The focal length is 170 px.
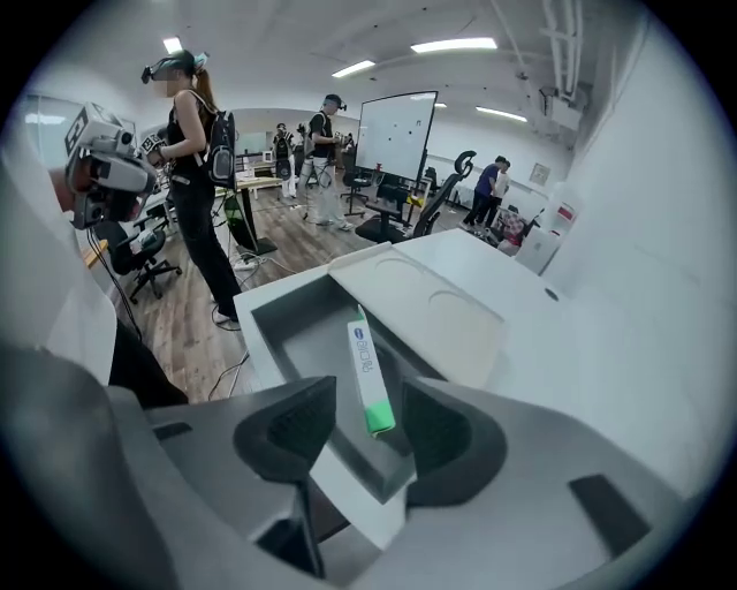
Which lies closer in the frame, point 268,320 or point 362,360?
point 362,360

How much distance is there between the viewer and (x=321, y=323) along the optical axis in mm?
248

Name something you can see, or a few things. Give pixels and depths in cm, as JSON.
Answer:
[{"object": "bandage box", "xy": [369, 375], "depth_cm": 13.6}, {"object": "open grey box", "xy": [289, 335], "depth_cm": 22.4}]

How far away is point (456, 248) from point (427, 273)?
382 mm

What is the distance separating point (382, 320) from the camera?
0.624 feet

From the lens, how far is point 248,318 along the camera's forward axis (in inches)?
9.42

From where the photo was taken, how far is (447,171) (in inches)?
173.48

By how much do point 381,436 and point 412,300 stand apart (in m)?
0.161

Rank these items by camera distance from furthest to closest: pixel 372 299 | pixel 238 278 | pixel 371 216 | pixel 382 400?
1. pixel 371 216
2. pixel 238 278
3. pixel 372 299
4. pixel 382 400

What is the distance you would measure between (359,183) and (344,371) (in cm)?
349.8

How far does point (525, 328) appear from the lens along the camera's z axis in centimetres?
30.9

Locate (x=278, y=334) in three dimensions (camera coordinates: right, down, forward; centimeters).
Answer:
(-12.7, 5.9, 22.1)

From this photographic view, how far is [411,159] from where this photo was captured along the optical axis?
4.690 feet

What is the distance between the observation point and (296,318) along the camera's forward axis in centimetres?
24.0

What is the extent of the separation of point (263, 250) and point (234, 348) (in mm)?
1136

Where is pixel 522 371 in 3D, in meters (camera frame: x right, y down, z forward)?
(0.265, 0.138, 0.229)

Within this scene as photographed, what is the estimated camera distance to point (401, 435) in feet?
0.503

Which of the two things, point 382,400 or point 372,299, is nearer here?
point 382,400
